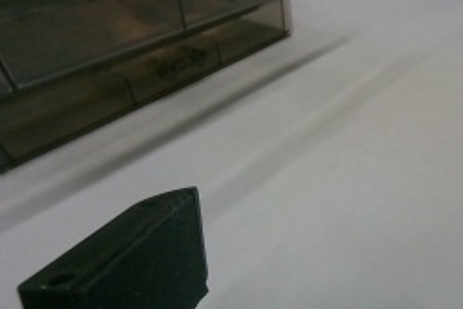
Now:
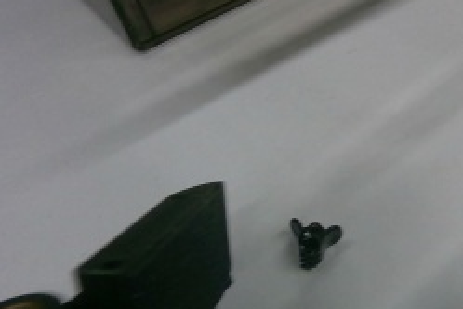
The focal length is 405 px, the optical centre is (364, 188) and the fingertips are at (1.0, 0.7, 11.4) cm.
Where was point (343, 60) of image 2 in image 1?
[177, 158]
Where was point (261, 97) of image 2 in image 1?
[103, 194]
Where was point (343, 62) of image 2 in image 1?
[177, 159]
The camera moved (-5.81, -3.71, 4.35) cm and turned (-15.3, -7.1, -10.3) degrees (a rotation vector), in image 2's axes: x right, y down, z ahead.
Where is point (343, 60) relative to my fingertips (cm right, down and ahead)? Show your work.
Same point in image 1: (177, 158)
Lens distortion: small
Corrected for the turn = (177, 158) rotated by (15.3, 7.1, 10.3) degrees = (243, 19)
Disparity in x = 243 - 343 = -100 px
Pixels from centre = 243 - 364 = -121 px
Depth = (focal length * move right - pixels from centre * move ahead) / disparity = (405 * (-5.81) - (-121) * 4.35) / (-100) = (-2353.05 - (-526.35)) / (-100) = -1826.7 / (-100) = 18.3 cm
Right of the camera = (x - centre x) * depth / focal length = (343 - 364) * 18.3 / 405 = -0.9 cm
Down from the camera = (y - centre y) * depth / focal length = (60 - 188) * 18.3 / 405 = -5.8 cm
From the fingertips = (right, down, depth) - fingertips = (-0.9, -5.8, 18.3) - (1.0, 0.7, 11.4) = (-1.9, -6.5, 6.9) cm
Would closing now pinch that exact spot? no
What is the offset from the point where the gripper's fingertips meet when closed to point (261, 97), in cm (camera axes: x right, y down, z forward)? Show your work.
Same point in image 1: (103, 194)
Lens distortion: small
Corrected for the turn = (103, 194) rotated by (15.3, 7.1, 10.3) degrees = (172, 45)
Disparity in x = 172 - 261 = -89 px
Pixels from centre = 172 - 364 = -192 px
Depth = (focal length * move right - pixels from centre * move ahead) / disparity = (405 * (-5.81) - (-192) * 4.35) / (-89) = (-2353.05 - (-835.2)) / (-89) = -1517.85 / (-89) = 17.1 cm
Right of the camera = (x - centre x) * depth / focal length = (261 - 364) * 17.1 / 405 = -4.3 cm
Down from the camera = (y - centre y) * depth / focal length = (97 - 188) * 17.1 / 405 = -3.8 cm
From the fingertips = (right, down, depth) - fingertips = (-4.3, -3.8, 17.1) - (1.0, 0.7, 11.4) = (-5.3, -4.5, 5.7) cm
Would closing now pinch that exact spot? no
